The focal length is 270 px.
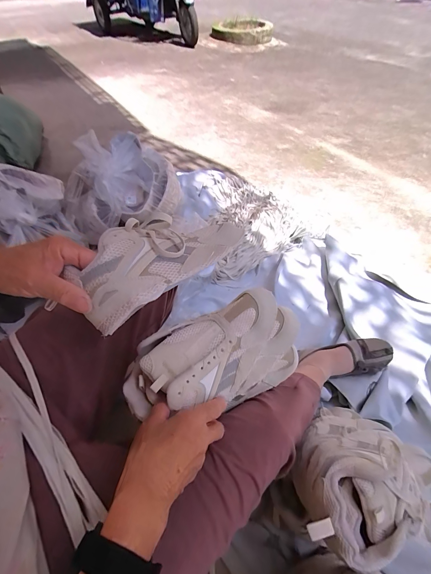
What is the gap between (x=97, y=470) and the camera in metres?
0.319

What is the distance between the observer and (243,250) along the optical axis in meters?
0.996

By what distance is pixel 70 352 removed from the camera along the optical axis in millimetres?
373

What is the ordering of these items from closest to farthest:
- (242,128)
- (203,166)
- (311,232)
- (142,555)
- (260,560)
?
1. (142,555)
2. (260,560)
3. (311,232)
4. (203,166)
5. (242,128)

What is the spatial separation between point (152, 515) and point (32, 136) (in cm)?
176.5

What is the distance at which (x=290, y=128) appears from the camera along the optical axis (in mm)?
1980

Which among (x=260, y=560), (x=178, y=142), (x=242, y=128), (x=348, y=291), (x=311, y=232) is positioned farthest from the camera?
(x=242, y=128)

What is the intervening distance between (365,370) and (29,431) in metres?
0.665

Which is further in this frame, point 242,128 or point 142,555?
point 242,128

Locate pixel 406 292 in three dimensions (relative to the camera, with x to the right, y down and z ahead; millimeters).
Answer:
(636, 19, 910)

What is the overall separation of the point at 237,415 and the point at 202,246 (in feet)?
0.759

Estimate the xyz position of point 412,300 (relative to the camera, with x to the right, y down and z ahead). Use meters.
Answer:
(0.645, 0.044, 0.892)

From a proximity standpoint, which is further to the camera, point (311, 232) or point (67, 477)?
point (311, 232)

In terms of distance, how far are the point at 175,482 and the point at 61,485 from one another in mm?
134

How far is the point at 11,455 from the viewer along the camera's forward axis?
272 millimetres

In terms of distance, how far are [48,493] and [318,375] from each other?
55.3 cm

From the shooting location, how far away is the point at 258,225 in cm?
111.0

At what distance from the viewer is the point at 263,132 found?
6.588 ft

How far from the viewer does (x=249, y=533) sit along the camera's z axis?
542mm

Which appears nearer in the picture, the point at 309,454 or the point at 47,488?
the point at 47,488

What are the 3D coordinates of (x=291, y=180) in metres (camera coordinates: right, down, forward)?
(0.410, -0.579, 1.480)

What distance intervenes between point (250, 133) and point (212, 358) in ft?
6.883

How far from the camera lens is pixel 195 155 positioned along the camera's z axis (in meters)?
1.685
